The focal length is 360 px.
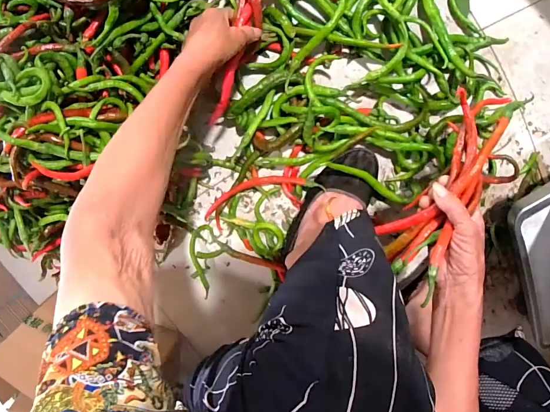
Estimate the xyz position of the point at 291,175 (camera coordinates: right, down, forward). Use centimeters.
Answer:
(2.6, -4.8, 57.1)

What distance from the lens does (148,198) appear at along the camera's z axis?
1.042 ft

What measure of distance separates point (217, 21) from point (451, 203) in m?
0.332

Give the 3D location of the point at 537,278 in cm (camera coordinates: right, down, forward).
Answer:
(40.6, 10.1, 44.0)

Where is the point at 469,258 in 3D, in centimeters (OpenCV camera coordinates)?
(20.4, 5.1, 33.6)

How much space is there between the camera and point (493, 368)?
0.350 metres

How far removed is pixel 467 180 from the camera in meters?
0.363

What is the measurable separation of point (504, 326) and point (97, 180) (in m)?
0.717

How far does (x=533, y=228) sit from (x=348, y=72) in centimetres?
35.1

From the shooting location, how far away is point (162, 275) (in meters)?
0.709

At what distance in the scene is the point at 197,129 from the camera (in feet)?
1.914

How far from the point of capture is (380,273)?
27.6cm

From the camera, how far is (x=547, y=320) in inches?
17.91

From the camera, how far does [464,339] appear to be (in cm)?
33.0

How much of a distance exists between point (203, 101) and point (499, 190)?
506mm

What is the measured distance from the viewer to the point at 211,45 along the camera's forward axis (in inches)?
14.45
